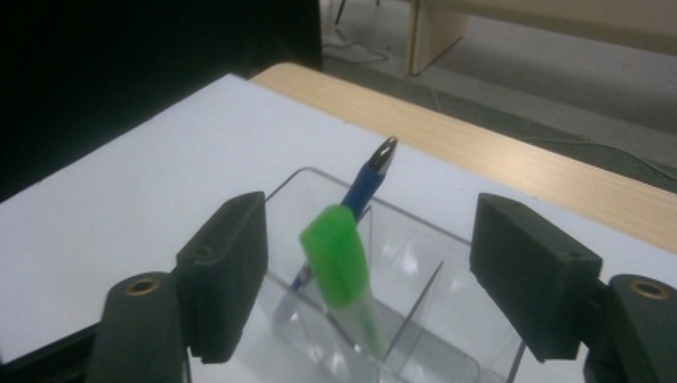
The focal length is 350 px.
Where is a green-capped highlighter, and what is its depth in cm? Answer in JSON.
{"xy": [329, 238], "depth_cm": 13.6}
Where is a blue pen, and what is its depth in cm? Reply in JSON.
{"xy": [369, 177], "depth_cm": 15.6}
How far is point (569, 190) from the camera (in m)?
0.327
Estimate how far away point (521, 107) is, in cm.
153.9
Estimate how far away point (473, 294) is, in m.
0.170
